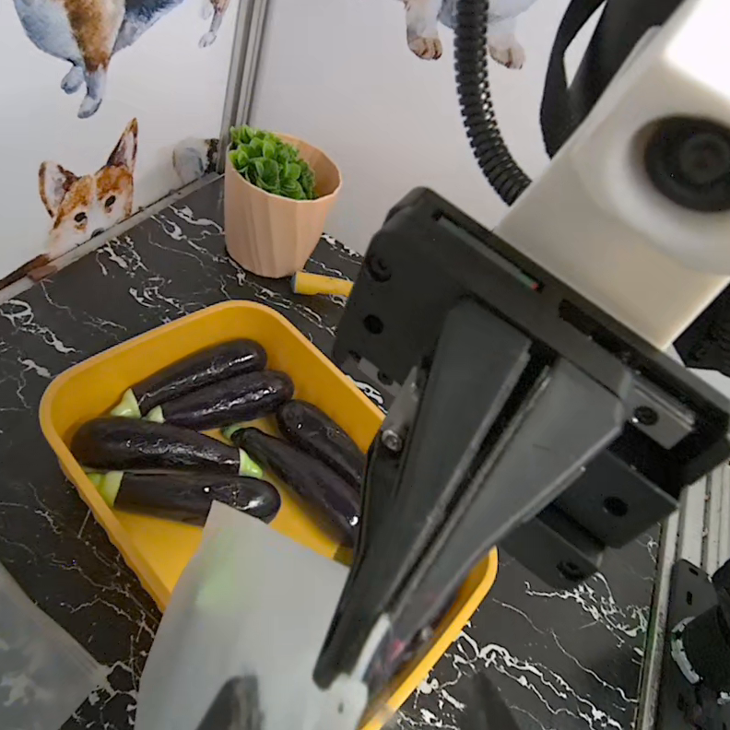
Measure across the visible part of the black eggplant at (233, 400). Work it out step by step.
Physical span: about 12.1 cm
Endpoints: (167, 422), (292, 382)
Apparent span = sqrt((292 - 167)^2 + (422 - 382)^2) = 131 px
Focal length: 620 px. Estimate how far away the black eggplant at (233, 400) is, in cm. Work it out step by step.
Depth = focal length * physical span / apparent span = 620 * 12.1 / 131 = 57.3 cm
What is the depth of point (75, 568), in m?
0.476
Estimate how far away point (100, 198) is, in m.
0.717
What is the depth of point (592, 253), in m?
0.147
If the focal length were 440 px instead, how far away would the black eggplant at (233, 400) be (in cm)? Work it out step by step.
Depth = focal length * physical span / apparent span = 440 * 12.1 / 131 = 40.6 cm
